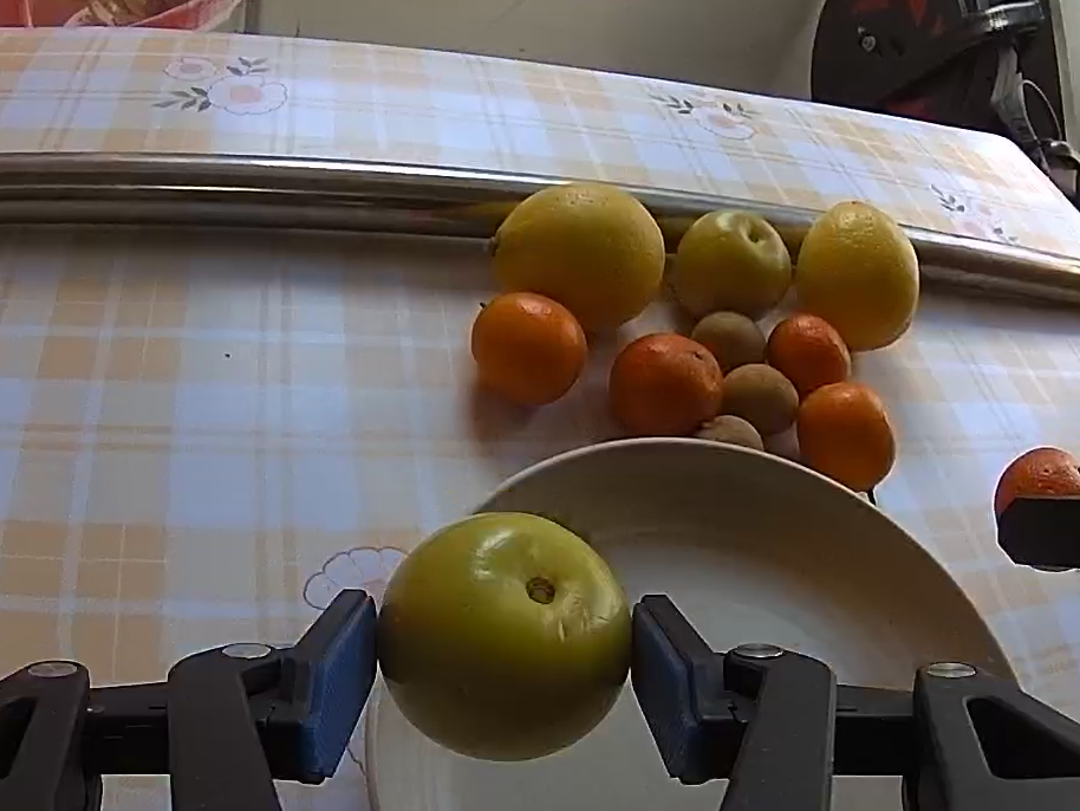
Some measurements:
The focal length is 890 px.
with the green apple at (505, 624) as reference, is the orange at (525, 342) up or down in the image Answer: Up.
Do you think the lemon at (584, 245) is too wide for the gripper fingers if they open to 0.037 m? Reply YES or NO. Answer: YES.
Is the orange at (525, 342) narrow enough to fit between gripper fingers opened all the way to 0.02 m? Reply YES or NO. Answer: NO.
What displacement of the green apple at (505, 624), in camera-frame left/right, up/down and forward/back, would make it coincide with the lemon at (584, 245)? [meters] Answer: Right: 0.028 m, up: 0.088 m, forward: 0.164 m.
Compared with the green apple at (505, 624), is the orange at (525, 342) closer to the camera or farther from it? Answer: Farther.
